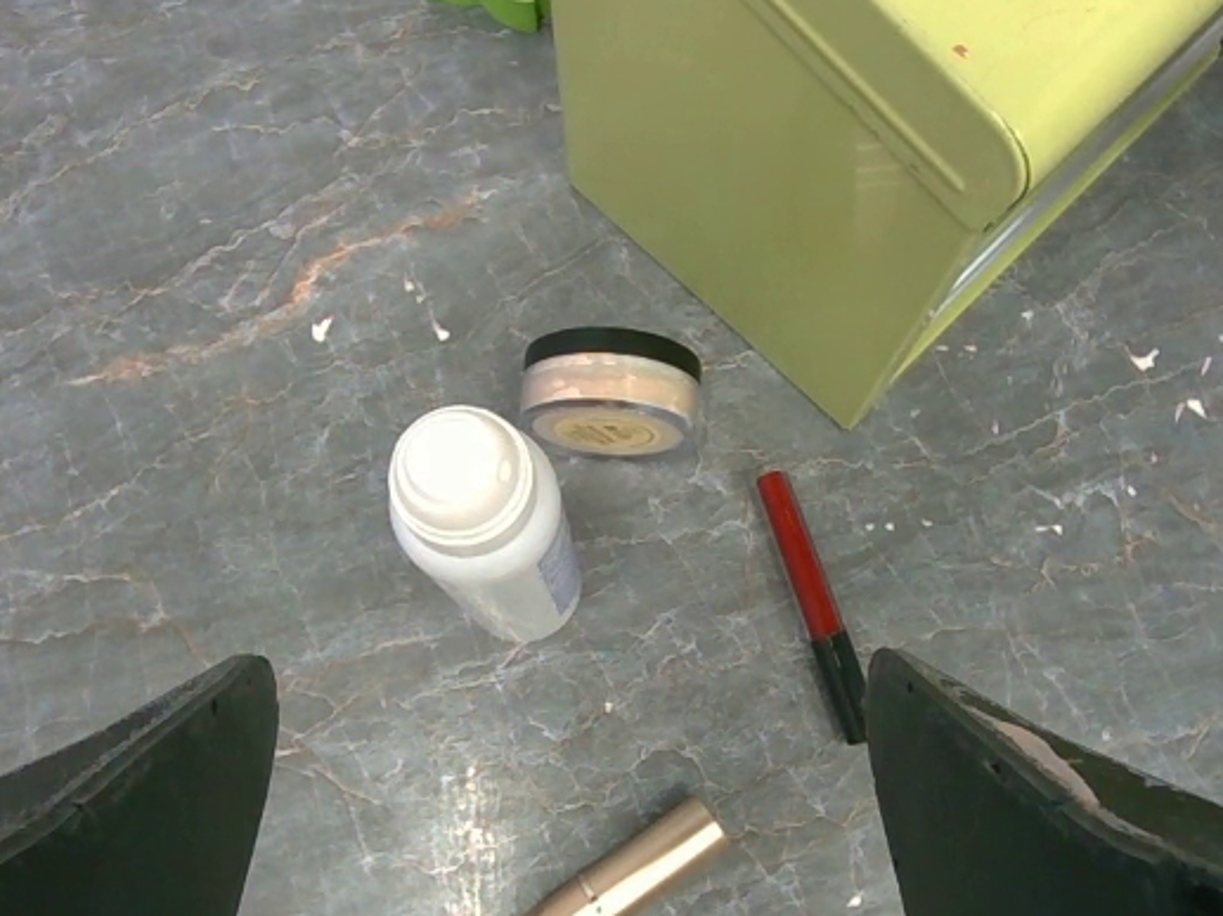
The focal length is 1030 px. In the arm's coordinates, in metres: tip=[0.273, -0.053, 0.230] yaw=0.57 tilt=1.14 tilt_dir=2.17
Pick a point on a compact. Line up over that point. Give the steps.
Compact: pixel (609, 379)
Going straight down, the gripper lands at: (605, 758)
Gap right in the picture ≈ 0.004 m
Gap up in the picture ≈ 0.116 m
Picture right, in the arm's axes = (cos(yaw), sin(yaw)) = (cos(0.57), sin(0.57)) = (0.842, 0.540)
Picture up, in the arm's axes = (-sin(yaw), cos(yaw)) = (-0.540, 0.842)
Move = gap right · picture right + gap up · picture up = 0.004 · (0.842, 0.540) + 0.116 · (-0.540, 0.842) = (-0.059, 0.100) m
Target = tip + move = (0.273, -0.053) + (-0.059, 0.100) = (0.214, 0.047) m
Length of the move = √((-0.059)² + 0.100²) = 0.116 m
Lined up before moving (within 0.02 m)? 0.116 ≥ 0.02, so no
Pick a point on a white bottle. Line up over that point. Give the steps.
White bottle: pixel (476, 498)
Going straight down, the gripper lands at: (605, 758)
Gap right in the picture ≈ -0.025 m
Gap up in the picture ≈ 0.050 m
Picture right, in the arm's axes = (cos(yaw), sin(yaw)) = (cos(0.57), sin(0.57)) = (0.842, 0.540)
Picture up, in the arm's axes = (-sin(yaw), cos(yaw)) = (-0.540, 0.842)
Move = gap right · picture right + gap up · picture up = -0.025 · (0.842, 0.540) + 0.050 · (-0.540, 0.842) = (-0.048, 0.029) m
Target = tip + move = (0.273, -0.053) + (-0.048, 0.029) = (0.225, -0.024) m
Length of the move = √((-0.048)² + 0.029²) = 0.056 m
Lined up before moving (within 0.02 m)? 0.056 ≥ 0.02, so no
